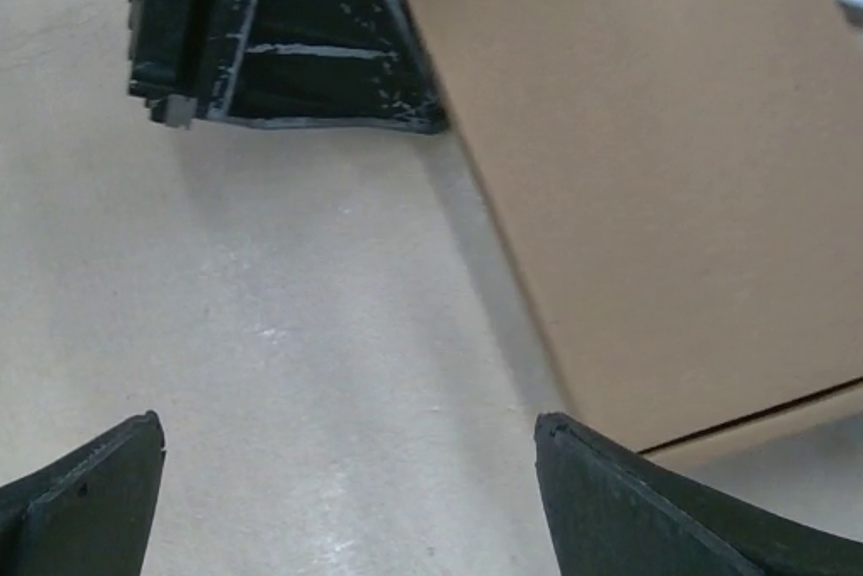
Test item: indicate whether the plain brown corrugated cardboard box seen at (760, 292) is located left or right of the gripper. Answer in a sentence.

I'm going with right.

How far forward is the plain brown corrugated cardboard box seen at (760, 292), measured from the fingertips along where the gripper points in mm? Tell me briefly.

30 mm more.

